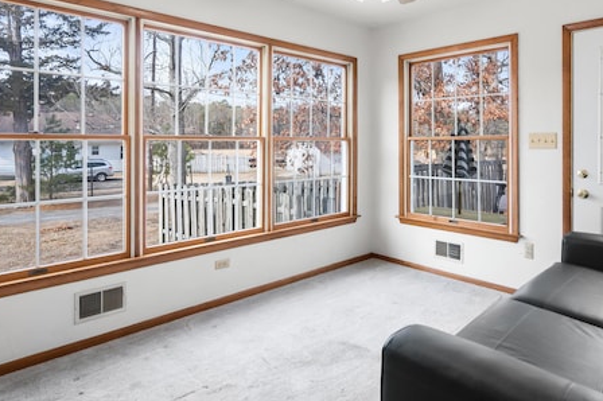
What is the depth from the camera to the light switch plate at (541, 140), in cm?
332.6
